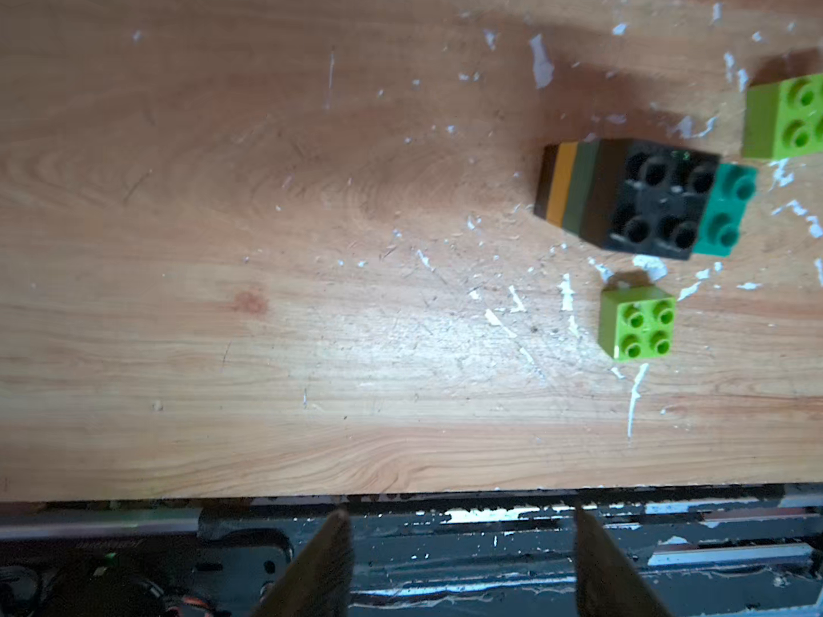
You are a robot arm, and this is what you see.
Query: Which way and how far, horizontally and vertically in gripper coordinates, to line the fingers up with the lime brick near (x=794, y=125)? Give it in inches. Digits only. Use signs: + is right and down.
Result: [+6.1, -3.2]
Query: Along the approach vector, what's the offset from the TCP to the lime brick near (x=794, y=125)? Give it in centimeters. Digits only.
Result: 12.9
